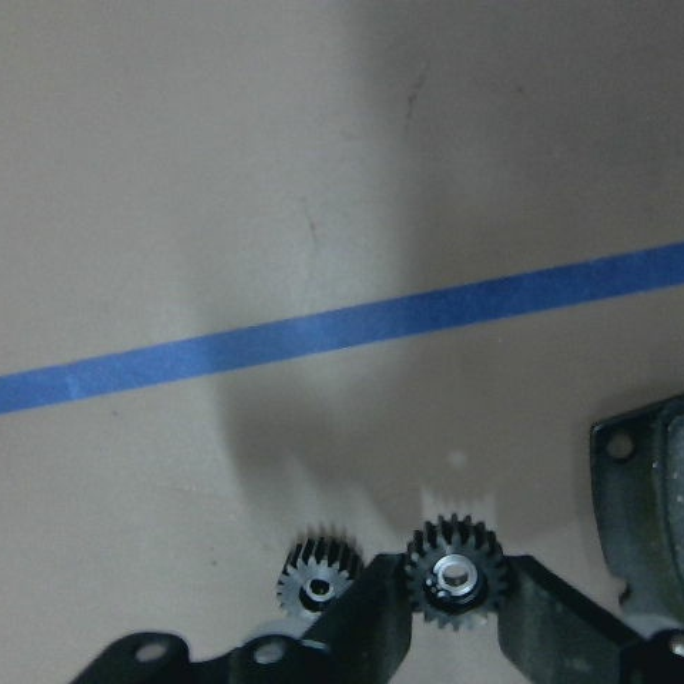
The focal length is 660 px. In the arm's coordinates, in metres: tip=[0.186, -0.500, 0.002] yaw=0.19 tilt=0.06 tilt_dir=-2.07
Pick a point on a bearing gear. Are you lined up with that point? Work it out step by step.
Bearing gear: pixel (458, 570)
Where the gripper would land: (451, 581)
Error right in the image: about 0.001 m
Error up in the image: about 0.011 m
Image right, in the arm's axes = (cos(yaw), sin(yaw)) = (cos(0.19), sin(0.19)) = (0.982, 0.189)
Image up, in the arm's axes = (-sin(yaw), cos(yaw)) = (-0.189, 0.982)
Move = error right * image right + error up * image up = 0.001 * (0.982, 0.189) + 0.011 * (-0.189, 0.982) = (-0.001, 0.011) m
Goal = tip + move = (0.186, -0.500) + (-0.001, 0.011) = (0.185, -0.489) m
Distance to move = sqrt((-0.001)^2 + 0.011^2) = 0.011 m
Lined up (within 0.02 m)? 0.011 < 0.02, so yes
